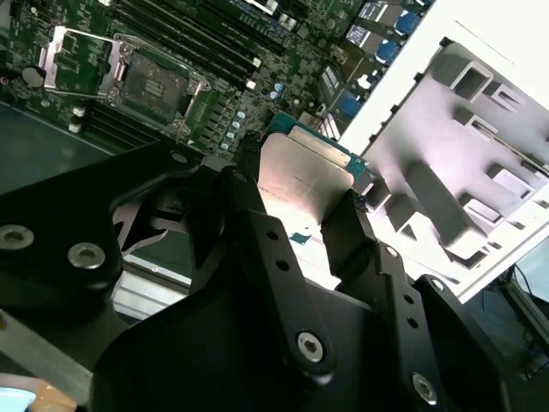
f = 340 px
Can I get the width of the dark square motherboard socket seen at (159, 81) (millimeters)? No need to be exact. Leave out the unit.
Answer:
58
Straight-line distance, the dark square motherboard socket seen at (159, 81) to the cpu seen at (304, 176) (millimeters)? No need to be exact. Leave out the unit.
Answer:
267
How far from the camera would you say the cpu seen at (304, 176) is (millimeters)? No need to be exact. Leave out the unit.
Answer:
146
